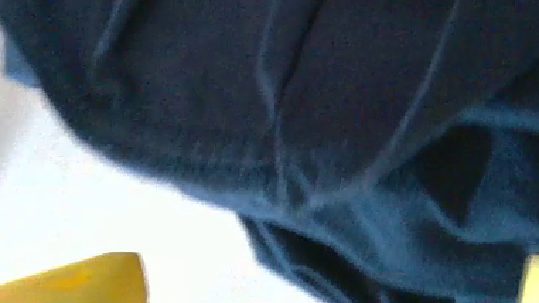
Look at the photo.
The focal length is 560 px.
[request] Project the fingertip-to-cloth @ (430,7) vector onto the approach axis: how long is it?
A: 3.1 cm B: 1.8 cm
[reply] A: 3.1 cm
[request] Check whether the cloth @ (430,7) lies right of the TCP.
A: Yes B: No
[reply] A: Yes
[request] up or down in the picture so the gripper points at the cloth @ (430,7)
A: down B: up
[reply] B: up
